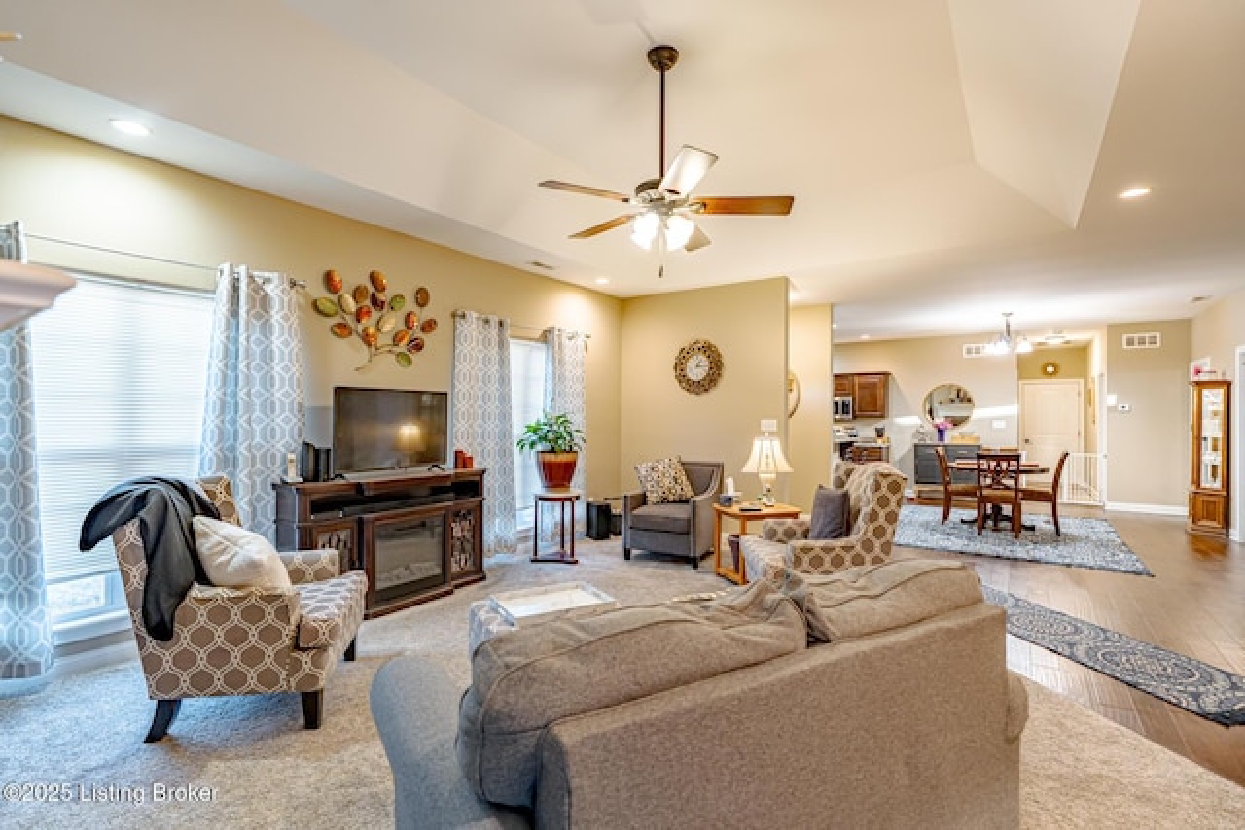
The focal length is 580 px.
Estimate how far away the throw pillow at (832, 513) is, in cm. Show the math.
Endpoints: (826, 486), (826, 540)
Real span ≈ 35.6 cm
Apparent span = 540 − 486 = 54 px
Distance from the camera = focal length × real span / apparent span = 580 × 35.6 / 54 = 382.4 cm
